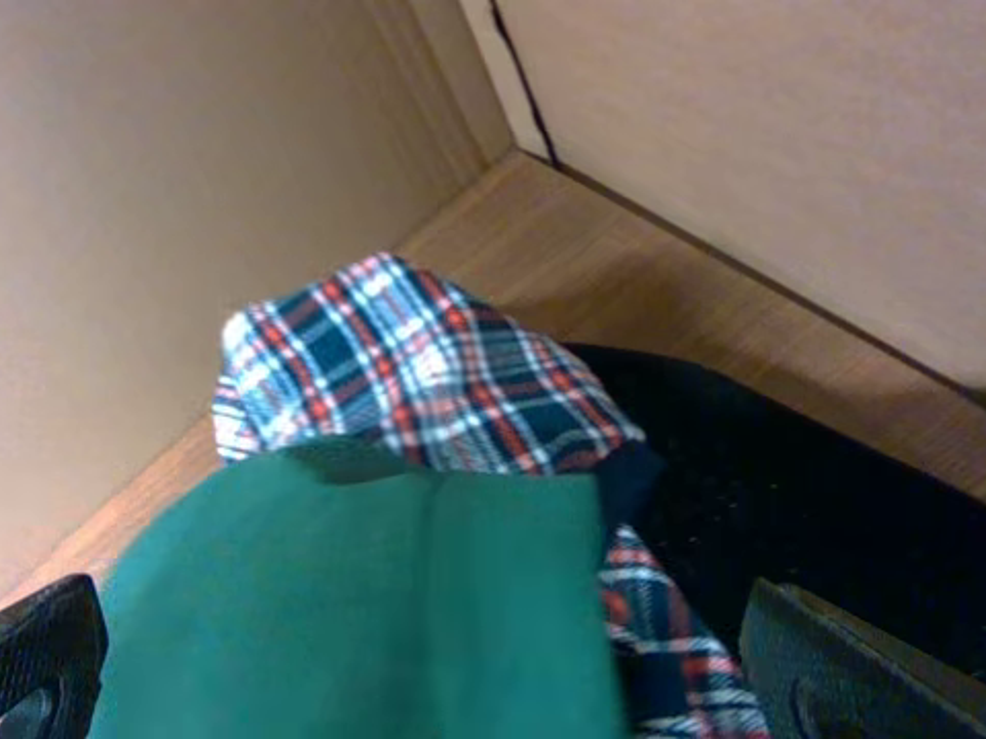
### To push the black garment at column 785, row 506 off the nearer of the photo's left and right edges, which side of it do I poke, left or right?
left

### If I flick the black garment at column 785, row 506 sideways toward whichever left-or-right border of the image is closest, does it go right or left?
right

